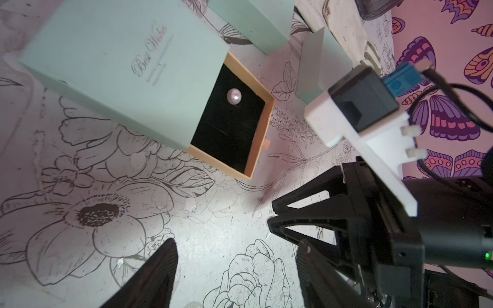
1. Along the gripper's pointing direction, how far is the fingertip plane from the drawer-style jewelry box near (119, 66)? Give it in metres. Digits only.
0.053
2. What's the left-right and up-down distance between where the gripper is pointing and the tan drawer near (226, 138)? Give it in metres. Digits only. Use signs: + is right and up.
[-0.011, 0.025]
3. Tell me the distance from the viewpoint to the tan drawer near (226, 138). Give it in metres. Digits only.
0.163
4. The drawer-style jewelry box near (119, 66) sits on which side of the fingers, left or right?
left
